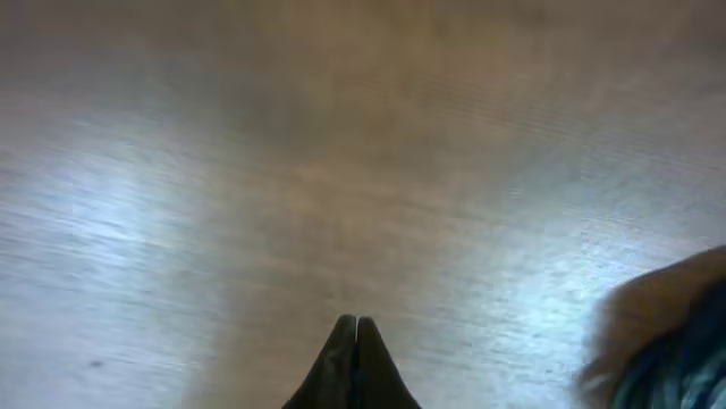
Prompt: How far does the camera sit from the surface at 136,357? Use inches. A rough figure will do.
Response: Close to 7 in.

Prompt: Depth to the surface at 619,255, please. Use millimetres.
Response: Depth: 129 mm.

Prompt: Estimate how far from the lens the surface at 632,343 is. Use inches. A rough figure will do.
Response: Depth: 6 in.

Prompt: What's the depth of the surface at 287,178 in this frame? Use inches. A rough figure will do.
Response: Depth: 5 in.

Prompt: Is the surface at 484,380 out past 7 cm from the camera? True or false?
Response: True

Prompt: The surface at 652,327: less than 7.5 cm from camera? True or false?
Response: False

